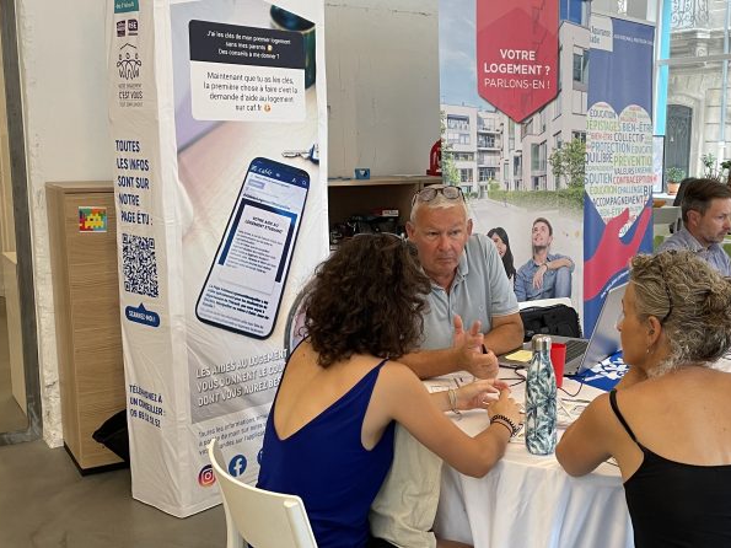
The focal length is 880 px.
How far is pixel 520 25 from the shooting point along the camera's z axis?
15.0 ft

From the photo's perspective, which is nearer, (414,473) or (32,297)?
(414,473)

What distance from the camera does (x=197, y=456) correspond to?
3.62m

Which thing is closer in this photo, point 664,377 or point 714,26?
point 664,377

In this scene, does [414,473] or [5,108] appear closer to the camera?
[414,473]

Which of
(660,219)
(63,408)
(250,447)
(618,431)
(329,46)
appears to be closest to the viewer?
(618,431)

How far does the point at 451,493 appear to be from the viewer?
80.9 inches

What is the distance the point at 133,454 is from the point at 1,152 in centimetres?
179

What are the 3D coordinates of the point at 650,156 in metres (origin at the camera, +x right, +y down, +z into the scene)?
(1.81, -0.75, 5.47)

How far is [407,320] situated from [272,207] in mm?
1730

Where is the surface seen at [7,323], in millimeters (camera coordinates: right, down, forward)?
(-1883, 264, 4888)

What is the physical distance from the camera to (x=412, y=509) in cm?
207

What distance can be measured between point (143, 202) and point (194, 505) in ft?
4.06

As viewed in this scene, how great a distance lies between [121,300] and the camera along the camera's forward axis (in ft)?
12.2

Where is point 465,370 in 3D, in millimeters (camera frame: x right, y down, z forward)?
(290, 281, 2548)

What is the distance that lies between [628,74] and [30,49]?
327 cm

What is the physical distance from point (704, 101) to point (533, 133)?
28.5ft

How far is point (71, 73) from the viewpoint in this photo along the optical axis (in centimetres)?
444

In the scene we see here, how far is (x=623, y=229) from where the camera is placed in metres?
5.32

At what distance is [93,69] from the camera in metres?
4.48

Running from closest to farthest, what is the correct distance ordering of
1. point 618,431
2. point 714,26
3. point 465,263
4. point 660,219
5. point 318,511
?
point 618,431
point 318,511
point 465,263
point 660,219
point 714,26

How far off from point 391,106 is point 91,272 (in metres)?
3.26

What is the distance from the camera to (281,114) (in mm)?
3647
